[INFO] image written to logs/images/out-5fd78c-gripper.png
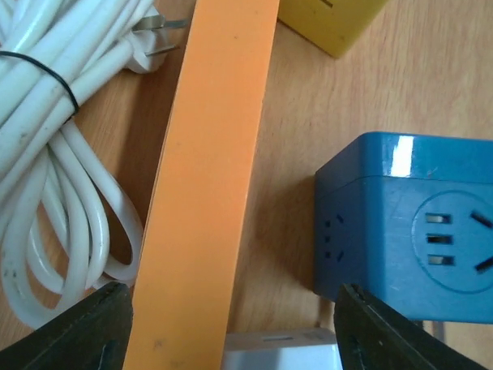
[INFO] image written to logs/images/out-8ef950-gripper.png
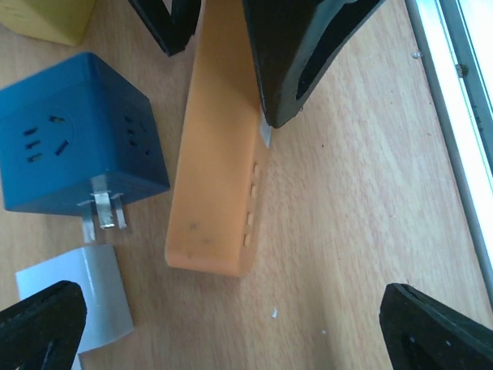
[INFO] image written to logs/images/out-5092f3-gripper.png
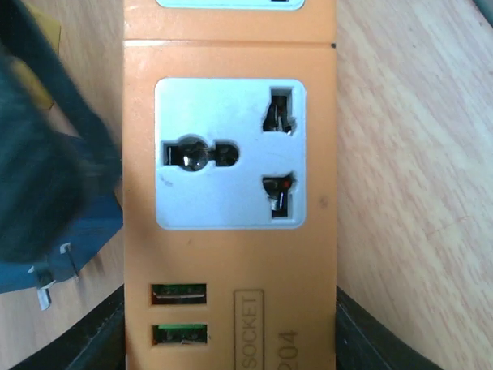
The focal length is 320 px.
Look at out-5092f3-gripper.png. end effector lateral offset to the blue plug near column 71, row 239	8 cm left.
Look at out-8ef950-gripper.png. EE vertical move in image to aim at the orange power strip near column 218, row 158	Up.
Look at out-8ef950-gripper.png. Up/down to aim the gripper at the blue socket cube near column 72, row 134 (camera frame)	Up.
